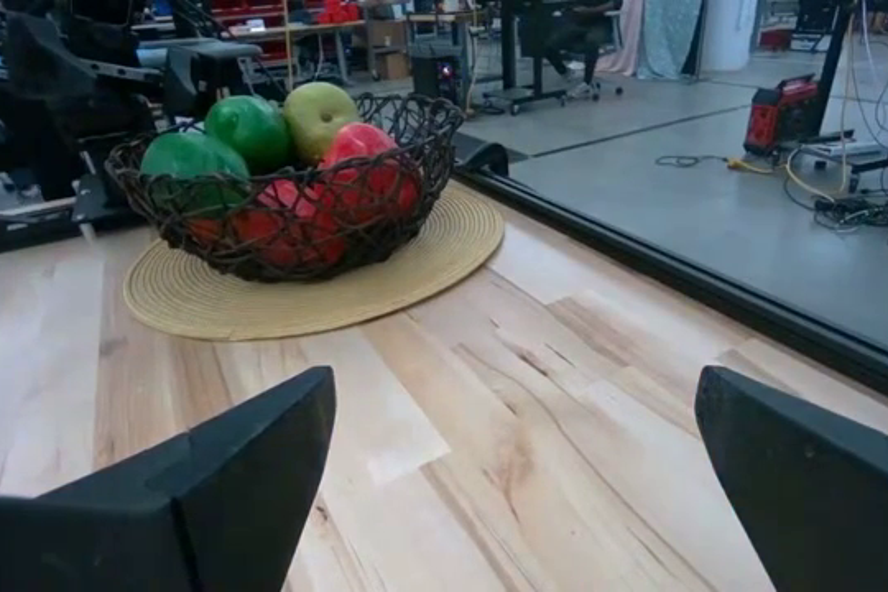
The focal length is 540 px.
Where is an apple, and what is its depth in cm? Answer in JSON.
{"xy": [318, 107], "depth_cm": 49.7}
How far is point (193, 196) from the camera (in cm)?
37.9
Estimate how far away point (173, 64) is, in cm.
47.6
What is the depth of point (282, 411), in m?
0.082
